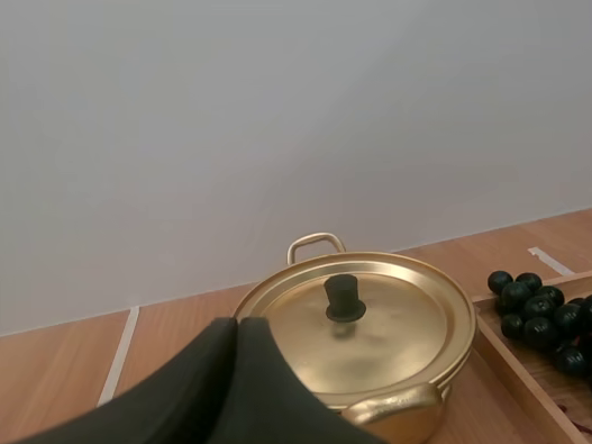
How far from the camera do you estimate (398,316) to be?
0.967ft

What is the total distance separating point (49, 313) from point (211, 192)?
0.801 ft

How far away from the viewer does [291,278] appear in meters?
0.36

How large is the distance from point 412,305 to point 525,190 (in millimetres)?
301

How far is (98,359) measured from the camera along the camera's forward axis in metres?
0.43

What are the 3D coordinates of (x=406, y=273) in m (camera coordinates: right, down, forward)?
(0.087, 0.041, 0.348)

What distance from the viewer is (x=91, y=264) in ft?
1.59

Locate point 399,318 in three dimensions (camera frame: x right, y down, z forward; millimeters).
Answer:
(69, 65, 292)

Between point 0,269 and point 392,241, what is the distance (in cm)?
44.6

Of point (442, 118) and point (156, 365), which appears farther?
point (442, 118)

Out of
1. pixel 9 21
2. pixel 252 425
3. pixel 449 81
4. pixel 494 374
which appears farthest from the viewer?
pixel 449 81

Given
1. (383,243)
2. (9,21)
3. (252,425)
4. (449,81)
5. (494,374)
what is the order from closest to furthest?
1. (252,425)
2. (494,374)
3. (9,21)
4. (449,81)
5. (383,243)

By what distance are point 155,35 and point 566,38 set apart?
0.41 m

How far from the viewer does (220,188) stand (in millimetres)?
470

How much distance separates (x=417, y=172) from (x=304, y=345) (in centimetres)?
28.1

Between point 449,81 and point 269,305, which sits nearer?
point 269,305

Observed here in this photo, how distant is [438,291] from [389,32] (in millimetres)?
261

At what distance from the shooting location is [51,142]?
0.43 metres

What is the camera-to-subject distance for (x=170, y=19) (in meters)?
0.40

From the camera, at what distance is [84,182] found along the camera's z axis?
1.473 feet

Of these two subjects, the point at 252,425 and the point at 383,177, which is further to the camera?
the point at 383,177

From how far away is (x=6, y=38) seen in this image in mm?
389

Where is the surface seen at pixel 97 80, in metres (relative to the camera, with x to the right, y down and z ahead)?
(-0.188, -0.134, 0.412)
